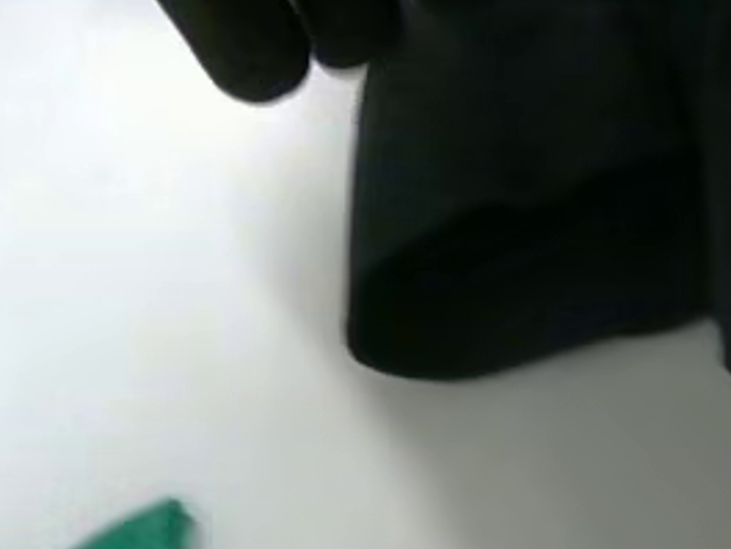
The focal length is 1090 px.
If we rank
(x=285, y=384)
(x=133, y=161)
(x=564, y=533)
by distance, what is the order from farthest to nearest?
(x=133, y=161)
(x=285, y=384)
(x=564, y=533)

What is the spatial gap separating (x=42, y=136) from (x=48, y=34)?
60 mm

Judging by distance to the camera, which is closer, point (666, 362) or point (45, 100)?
point (666, 362)

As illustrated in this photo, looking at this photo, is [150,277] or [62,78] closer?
[150,277]

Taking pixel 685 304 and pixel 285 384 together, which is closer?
pixel 685 304

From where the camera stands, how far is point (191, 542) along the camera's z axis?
21.0 cm

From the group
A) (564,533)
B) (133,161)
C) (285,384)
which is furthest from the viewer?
(133,161)

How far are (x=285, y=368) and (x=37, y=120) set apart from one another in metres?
0.166

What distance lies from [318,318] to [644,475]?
0.083 meters

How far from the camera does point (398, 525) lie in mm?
184

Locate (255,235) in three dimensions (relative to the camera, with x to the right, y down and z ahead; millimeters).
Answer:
(-24, -9, 252)

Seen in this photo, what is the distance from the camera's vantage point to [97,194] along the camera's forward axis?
30.2 cm

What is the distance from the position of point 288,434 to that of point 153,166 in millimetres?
110

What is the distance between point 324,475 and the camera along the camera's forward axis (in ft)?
0.655

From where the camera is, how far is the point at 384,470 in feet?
0.630

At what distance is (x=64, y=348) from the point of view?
27.0 cm

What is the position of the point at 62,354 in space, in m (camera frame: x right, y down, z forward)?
(-0.068, 0.018, 0.270)

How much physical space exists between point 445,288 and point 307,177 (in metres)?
0.074

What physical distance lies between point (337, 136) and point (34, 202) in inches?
4.22

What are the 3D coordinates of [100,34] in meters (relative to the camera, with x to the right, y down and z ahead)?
(-0.083, -0.077, 0.361)

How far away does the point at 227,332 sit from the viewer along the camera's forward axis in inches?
9.38

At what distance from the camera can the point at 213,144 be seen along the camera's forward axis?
0.932 feet

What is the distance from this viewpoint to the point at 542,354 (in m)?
0.183
